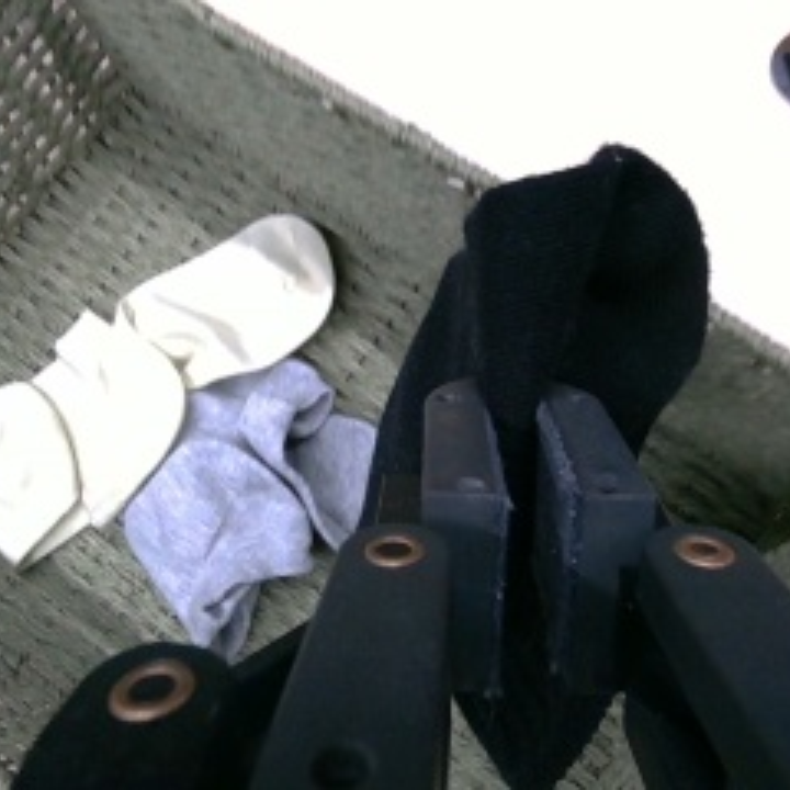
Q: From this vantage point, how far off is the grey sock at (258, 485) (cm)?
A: The grey sock at (258, 485) sits about 28.7cm away.
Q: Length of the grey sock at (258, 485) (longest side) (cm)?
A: Roughly 10.6cm.
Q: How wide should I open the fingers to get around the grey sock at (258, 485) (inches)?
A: That'd be about 2.8in.
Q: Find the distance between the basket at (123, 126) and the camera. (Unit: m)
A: Around 0.363m.
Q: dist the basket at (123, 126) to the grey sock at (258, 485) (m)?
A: Close to 0.210m.
